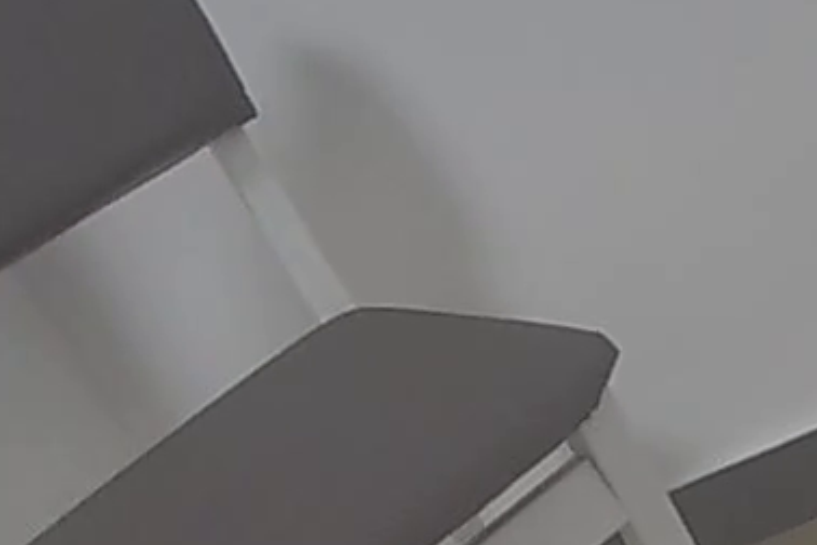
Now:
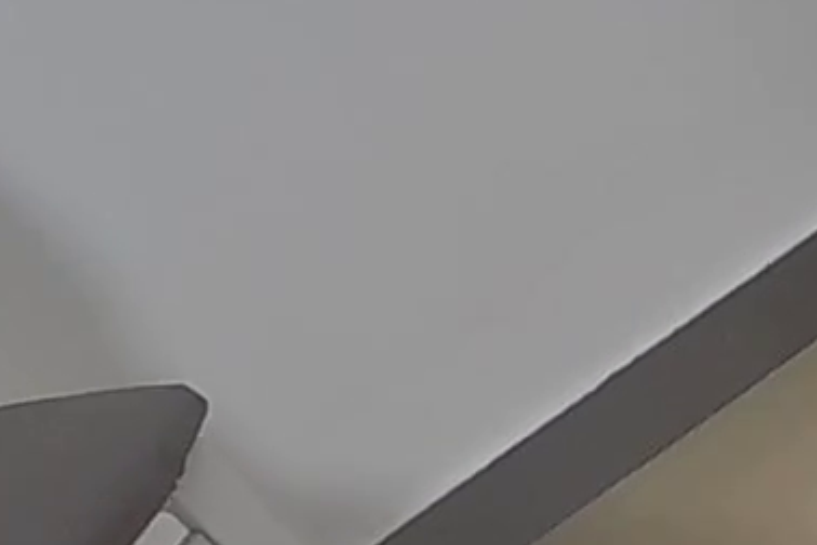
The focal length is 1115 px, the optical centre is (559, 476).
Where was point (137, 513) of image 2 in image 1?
[542, 437]
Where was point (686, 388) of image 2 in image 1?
out of view
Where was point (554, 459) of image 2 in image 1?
out of view
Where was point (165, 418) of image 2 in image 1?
[571, 356]
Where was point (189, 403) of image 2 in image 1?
[597, 347]
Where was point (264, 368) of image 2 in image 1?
[601, 316]
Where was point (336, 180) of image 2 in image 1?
[702, 161]
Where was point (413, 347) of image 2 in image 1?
[738, 323]
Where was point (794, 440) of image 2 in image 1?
out of view
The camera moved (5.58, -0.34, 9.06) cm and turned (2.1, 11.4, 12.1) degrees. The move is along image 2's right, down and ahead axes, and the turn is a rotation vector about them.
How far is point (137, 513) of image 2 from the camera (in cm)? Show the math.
Same point in image 1: (542, 437)
Lens distortion: too large to triangulate
Depth ≈ 40.9 cm
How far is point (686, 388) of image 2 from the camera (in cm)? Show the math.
Same point in image 1: out of view, so can't triangulate
Depth ≈ 99.2 cm
